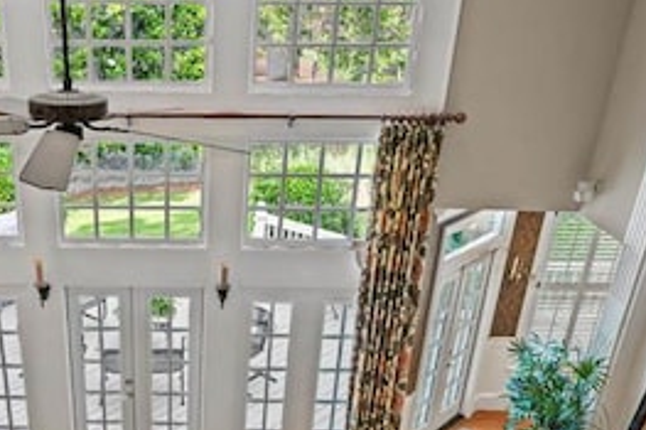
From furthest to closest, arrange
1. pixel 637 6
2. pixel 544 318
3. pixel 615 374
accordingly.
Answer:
1. pixel 544 318
2. pixel 637 6
3. pixel 615 374

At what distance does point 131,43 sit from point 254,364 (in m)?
2.71

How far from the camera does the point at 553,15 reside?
569 centimetres

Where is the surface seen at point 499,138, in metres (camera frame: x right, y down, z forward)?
(1.20, -0.51, 5.94)

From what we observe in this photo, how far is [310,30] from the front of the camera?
18.7 feet

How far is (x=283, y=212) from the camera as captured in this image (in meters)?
6.10

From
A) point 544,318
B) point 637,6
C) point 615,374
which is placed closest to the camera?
point 615,374

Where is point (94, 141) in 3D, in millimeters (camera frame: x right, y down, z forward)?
(-1715, -553, 5727)

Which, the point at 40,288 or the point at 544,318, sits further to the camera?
the point at 544,318

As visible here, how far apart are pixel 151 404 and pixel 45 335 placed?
3.71ft

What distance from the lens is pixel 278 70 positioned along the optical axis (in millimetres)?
5734

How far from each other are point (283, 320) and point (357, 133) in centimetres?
160

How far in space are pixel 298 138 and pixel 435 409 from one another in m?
3.16

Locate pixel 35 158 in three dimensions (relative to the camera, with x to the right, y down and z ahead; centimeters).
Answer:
(-99, -20, 260)

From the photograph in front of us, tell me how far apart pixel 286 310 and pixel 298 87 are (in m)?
1.78

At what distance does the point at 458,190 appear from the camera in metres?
6.03

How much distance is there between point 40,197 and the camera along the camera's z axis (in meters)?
5.65

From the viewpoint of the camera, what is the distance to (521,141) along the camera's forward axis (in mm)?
5968

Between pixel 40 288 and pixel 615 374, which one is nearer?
pixel 615 374

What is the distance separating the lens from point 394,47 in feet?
19.1

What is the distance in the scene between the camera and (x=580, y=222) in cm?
750

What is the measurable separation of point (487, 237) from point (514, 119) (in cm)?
151

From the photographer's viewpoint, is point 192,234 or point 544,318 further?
point 544,318
